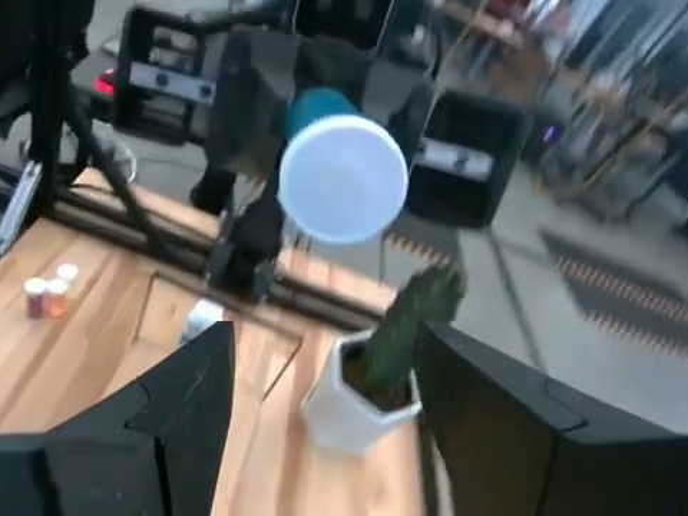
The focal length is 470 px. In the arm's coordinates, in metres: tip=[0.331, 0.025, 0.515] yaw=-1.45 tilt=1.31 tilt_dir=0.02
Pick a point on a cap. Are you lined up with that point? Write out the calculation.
Cap: pixel (344, 178)
Going straight down, the gripper lands: below the image
Error right in the image ≈ -0.009 m
Error up in the image ≈ 0.013 m
Image right, in the arm's axes = (cos(yaw), sin(yaw)) = (cos(-1.45), sin(-1.45)) = (0.121, -0.993)
Image up, in the arm's axes = (-sin(yaw), cos(yaw)) = (0.993, 0.121)
Move = error right · image right + error up · image up = -0.009 · (0.121, -0.993) + 0.013 · (0.993, 0.121) = (0.012, 0.011) m
Target = tip + move = (0.331, 0.025) + (0.012, 0.011) = (0.343, 0.036) m
Distance to move = √(0.012² + 0.011²) = 0.016 m
Lined up (within 0.02 m)? 0.016 < 0.02, so yes
